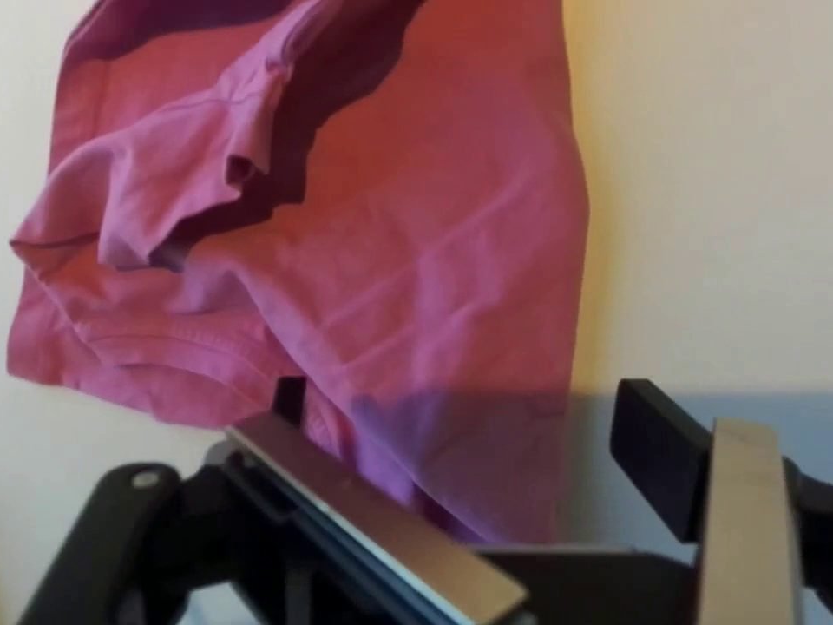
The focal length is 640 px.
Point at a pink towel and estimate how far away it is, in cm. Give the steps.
Location: (309, 215)
Edge pixels: (25, 221), (580, 275)
Apparent span = √((580 − 25)² + (275 − 221)²) = 558 px
True span ≈ 21.3 cm
Distance from the camera = focal length × true span ÷ apparent span = 640 × 21.3 ÷ 558 = 24.4 cm
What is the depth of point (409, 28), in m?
0.228
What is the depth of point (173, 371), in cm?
26.2
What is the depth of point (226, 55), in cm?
24.4
